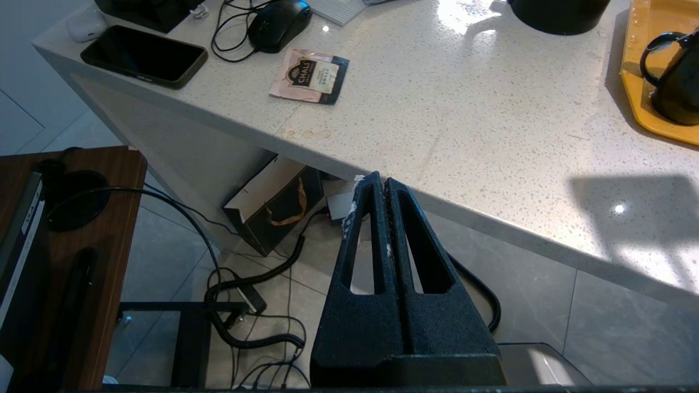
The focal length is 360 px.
The surface at x=292, y=265 — depth? Reply in plain English. In this image, the depth of the surface at x=292, y=265 is roughly 123.7 cm.
The surface at x=135, y=329 — depth? Reply in plain English. In this image, the depth of the surface at x=135, y=329 is roughly 111.8 cm.
The surface at x=344, y=77 — depth? Reply in plain English. In this image, the depth of the surface at x=344, y=77 is roughly 48.7 cm.
The surface at x=278, y=33 — depth? Reply in plain English. In this image, the depth of the surface at x=278, y=33 is roughly 50.6 cm.
The surface at x=676, y=350 — depth? Reply in plain English. In this image, the depth of the surface at x=676, y=350 is roughly 105.4 cm.
The surface at x=620, y=281 — depth? Reply in plain English. In this image, the depth of the surface at x=620, y=281 is roughly 37.1 cm.
